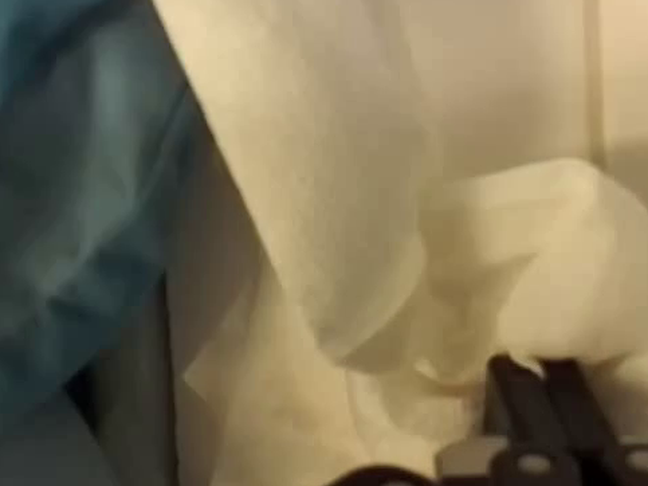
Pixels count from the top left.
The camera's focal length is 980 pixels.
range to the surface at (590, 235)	5.9 in
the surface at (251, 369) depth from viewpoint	7.2 in
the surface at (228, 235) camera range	7.2 in
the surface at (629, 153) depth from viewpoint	6.5 in
